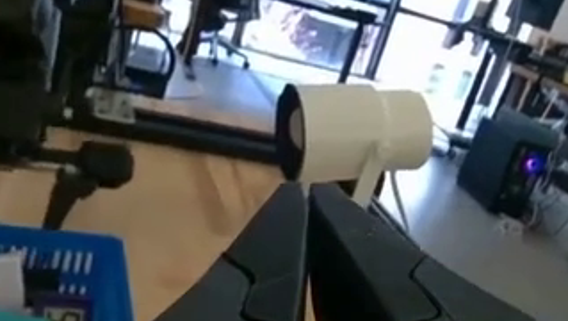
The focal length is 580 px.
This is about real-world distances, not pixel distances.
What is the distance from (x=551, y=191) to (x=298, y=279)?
370.5cm

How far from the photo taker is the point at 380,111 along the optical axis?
61.5cm

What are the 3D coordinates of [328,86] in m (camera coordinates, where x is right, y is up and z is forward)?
(0.047, 0.080, 0.621)

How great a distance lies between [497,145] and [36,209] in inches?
125.46

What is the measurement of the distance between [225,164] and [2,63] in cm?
38.1

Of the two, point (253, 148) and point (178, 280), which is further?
point (253, 148)

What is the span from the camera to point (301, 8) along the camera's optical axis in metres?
4.06

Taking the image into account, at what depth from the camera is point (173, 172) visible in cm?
67.0

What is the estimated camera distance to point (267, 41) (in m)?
4.08

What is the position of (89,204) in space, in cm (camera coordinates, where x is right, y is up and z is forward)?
(-18.3, -4.0, 54.3)

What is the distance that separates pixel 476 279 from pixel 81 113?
224.1cm

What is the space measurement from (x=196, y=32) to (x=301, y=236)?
3707mm

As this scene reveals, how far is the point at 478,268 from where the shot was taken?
2692 mm

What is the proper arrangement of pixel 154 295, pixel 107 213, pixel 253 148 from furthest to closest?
pixel 253 148
pixel 107 213
pixel 154 295

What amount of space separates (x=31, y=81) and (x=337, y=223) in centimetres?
34.9

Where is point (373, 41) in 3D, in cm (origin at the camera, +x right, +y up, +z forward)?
(64.8, 87.2, 423.4)

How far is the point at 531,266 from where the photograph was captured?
2881 mm

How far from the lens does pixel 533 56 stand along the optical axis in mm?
3670

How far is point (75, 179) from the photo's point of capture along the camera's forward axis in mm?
407

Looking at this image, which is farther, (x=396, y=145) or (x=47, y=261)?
(x=396, y=145)

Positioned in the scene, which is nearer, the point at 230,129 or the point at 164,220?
the point at 164,220

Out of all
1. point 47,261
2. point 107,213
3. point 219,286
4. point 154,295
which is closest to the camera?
point 219,286

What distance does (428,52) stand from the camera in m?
4.31
